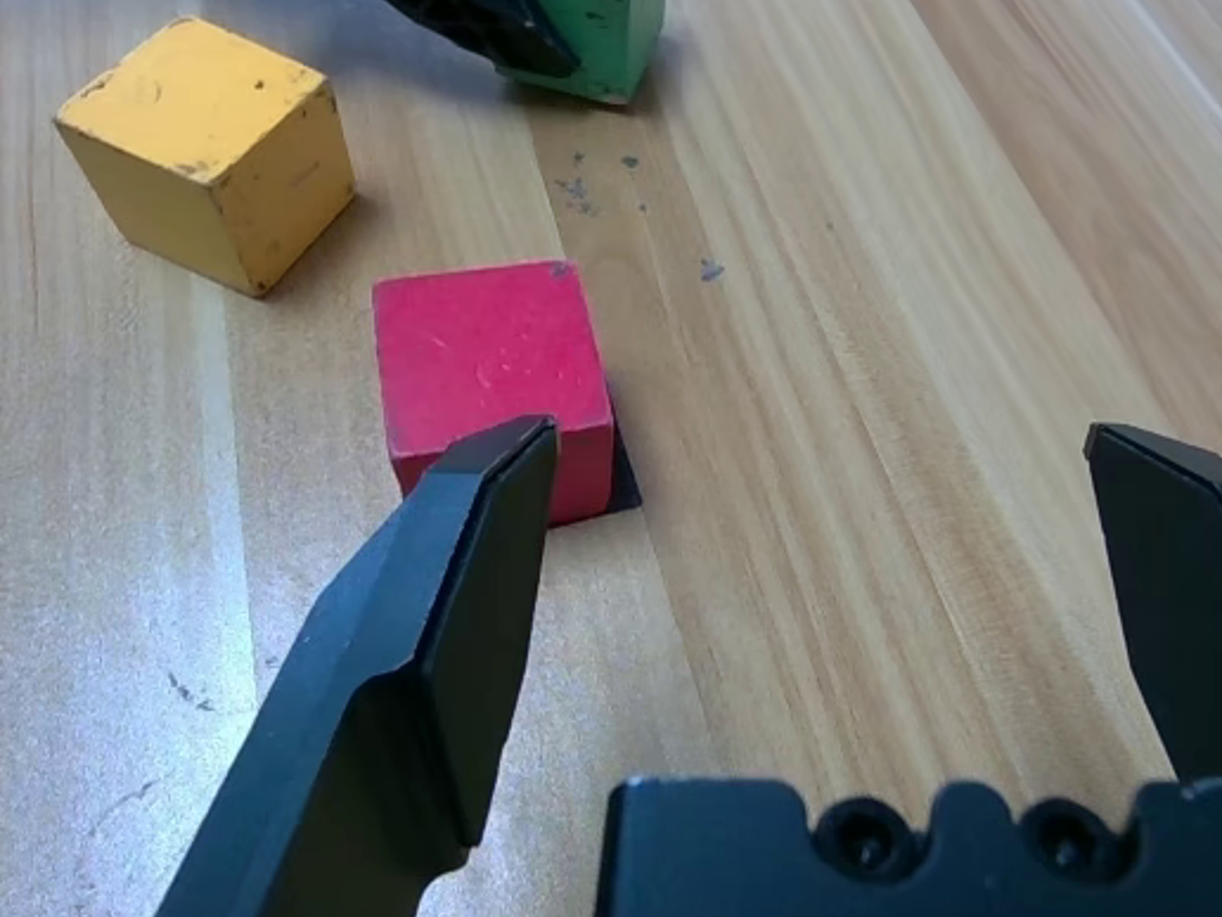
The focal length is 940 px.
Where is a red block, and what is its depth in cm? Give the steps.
Pixel: (481, 347)
Opposite edges: (383, 412), (604, 385)
Size in the image = √((604 - 383)² + (412 - 385)²) = 223 px
Physical size ≈ 3.9 cm
Depth = focal length · physical size / size in the image = 940 · 3.9 / 223 = 16.4 cm
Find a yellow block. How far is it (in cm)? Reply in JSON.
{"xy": [207, 145], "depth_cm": 19.1}
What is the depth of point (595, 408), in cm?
17.1
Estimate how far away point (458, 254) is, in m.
0.235
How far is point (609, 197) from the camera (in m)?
0.252
